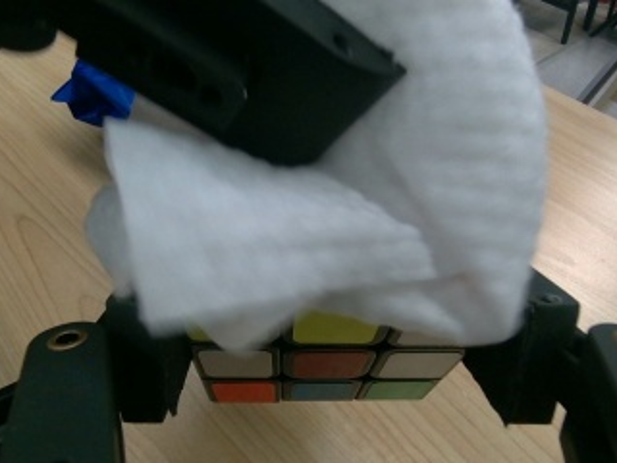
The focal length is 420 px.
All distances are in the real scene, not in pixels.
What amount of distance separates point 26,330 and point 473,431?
0.183 m

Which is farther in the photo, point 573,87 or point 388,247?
point 573,87

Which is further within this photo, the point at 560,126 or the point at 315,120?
the point at 560,126

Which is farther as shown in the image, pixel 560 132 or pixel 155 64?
pixel 560 132

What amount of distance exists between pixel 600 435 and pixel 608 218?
0.275 meters

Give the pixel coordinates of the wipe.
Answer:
(284, 251)

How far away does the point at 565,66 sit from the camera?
2.522m

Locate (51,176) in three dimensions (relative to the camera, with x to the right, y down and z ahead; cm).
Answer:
(-13.9, -3.0, 21.7)

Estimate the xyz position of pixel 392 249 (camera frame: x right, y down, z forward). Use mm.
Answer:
(13, 3, 68)

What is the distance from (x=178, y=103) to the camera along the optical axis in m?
0.046

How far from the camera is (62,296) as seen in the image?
0.172 meters

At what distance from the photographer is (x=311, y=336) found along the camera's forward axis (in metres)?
0.091

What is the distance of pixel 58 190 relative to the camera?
212 mm

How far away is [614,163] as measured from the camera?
355 millimetres

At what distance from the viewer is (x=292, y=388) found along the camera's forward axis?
110mm

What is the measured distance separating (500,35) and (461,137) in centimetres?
1.3

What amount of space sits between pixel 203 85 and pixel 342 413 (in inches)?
5.91

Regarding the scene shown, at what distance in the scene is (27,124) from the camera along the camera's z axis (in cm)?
24.2
